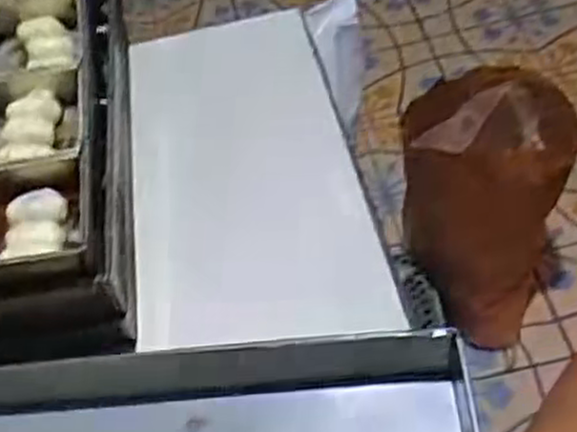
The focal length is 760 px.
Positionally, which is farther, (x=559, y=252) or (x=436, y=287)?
(x=559, y=252)

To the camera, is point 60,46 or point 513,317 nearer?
point 60,46

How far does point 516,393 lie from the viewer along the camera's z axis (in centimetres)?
151.9

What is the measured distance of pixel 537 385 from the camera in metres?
1.53

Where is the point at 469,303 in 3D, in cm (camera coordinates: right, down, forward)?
(36.5, 17.7, 154.3)

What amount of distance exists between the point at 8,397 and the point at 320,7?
90.2 centimetres

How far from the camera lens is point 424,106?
1.37 meters

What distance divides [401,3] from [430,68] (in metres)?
0.30

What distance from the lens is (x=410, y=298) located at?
1532 millimetres

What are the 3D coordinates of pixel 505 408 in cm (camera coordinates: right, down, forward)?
(42.7, 37.9, 150.1)

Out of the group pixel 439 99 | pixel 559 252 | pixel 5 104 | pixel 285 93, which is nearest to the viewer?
pixel 5 104

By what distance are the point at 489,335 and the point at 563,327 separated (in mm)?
154

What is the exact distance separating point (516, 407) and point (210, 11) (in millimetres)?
1698

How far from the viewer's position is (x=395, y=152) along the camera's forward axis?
6.193 feet

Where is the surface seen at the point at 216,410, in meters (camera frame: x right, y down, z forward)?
(-0.058, 0.156, 0.607)

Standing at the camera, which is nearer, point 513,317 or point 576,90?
point 513,317

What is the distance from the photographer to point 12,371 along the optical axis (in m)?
0.60

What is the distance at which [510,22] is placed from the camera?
2.12 metres

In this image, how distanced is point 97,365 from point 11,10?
0.36m

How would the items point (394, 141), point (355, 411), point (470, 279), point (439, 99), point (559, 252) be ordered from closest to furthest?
point (355, 411) < point (439, 99) < point (470, 279) < point (559, 252) < point (394, 141)

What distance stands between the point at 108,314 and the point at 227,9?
213.7 centimetres

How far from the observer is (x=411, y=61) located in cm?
213.4

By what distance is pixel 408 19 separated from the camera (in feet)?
7.33
